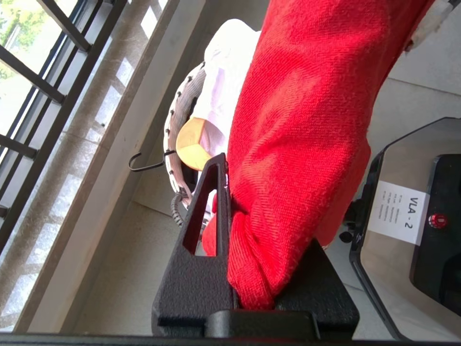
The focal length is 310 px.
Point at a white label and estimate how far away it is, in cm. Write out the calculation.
Position in the image: (398, 212)
Edge pixels: (392, 237), (404, 187)
Span in the image = √((404 − 392)² + (237 − 187)²) = 51 px
Actual span ≈ 10.6 cm
Distance from the camera = focal length × actual span / span in the image = 310 × 10.6 / 51 = 64.4 cm
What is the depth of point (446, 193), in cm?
62.0
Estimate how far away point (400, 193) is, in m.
0.632
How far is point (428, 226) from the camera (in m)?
0.613
